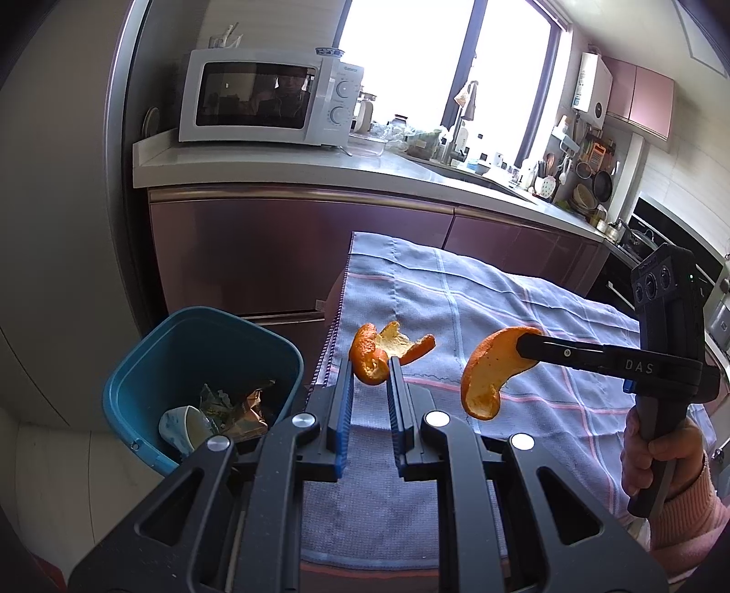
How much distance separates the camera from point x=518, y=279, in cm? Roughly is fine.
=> 48 centimetres
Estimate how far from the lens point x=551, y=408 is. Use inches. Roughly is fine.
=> 9 inches
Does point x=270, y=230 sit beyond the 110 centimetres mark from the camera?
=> no
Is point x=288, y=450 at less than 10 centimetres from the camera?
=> yes
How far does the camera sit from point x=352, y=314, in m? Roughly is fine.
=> 0.29 metres
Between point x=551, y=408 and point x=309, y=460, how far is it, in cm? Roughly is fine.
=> 28 centimetres
